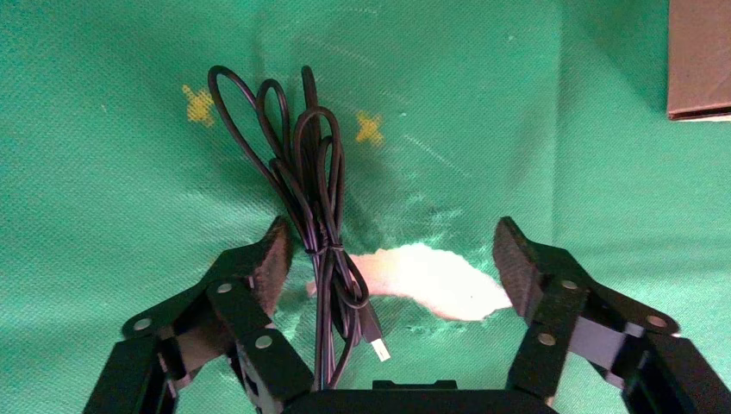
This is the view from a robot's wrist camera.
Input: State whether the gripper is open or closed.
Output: Open
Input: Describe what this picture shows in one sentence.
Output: A black gripper is held over a green cloth on which a bundled black cable lies beside a bright whitish-pink patch, with part of a brown object at the top right.
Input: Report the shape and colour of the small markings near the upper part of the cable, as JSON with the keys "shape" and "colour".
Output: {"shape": "cross", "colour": "yellow"}
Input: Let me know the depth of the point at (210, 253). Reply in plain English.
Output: Somewhere near 0.151 m.
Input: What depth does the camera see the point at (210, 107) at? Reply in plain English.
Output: I'd estimate 0.145 m.
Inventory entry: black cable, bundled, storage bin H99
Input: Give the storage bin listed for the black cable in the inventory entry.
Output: H99
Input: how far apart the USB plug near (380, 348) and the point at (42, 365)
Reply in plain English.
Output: roughly 0.133 m
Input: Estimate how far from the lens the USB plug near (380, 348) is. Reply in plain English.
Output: Approximately 0.170 m.
